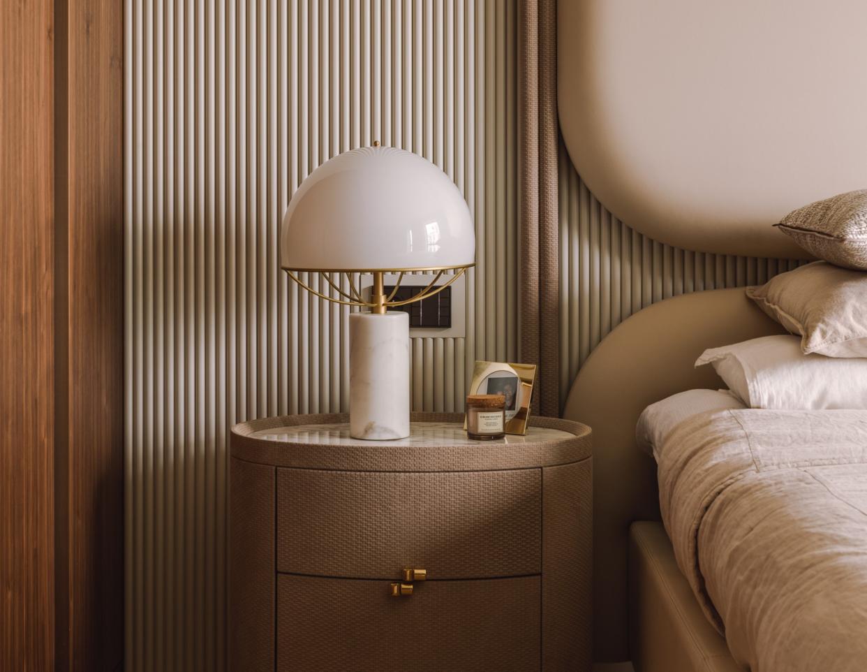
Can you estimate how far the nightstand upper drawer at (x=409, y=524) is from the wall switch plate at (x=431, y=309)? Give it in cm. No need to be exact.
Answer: 43 centimetres
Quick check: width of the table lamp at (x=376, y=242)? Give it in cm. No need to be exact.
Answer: 25 centimetres
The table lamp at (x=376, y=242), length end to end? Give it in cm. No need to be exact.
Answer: 38 centimetres
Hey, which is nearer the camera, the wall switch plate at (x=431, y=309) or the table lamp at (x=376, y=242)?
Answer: the table lamp
